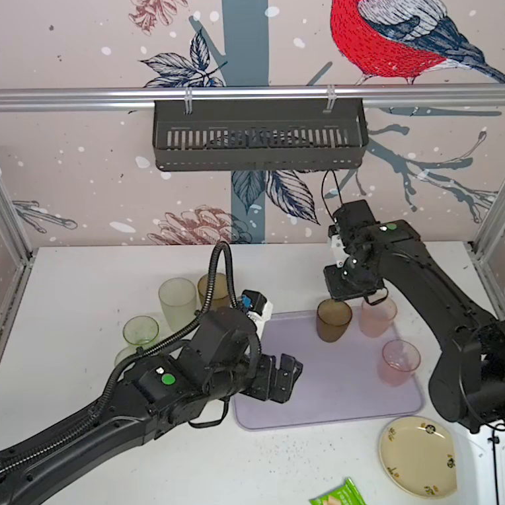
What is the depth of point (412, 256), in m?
0.681
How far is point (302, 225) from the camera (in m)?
1.221
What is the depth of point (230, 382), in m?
0.625
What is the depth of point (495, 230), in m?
1.199
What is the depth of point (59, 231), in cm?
122.2
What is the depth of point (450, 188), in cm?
114.4
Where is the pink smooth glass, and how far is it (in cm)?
(394, 369), 92.2 cm
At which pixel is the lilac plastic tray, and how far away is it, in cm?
(344, 384), 99.6 cm
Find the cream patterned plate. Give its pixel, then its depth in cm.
(417, 454), 87.3 cm
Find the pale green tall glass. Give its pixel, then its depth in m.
(184, 303), 0.980 m
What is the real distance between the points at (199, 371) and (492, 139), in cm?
87.1
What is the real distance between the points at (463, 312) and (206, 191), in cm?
69.2
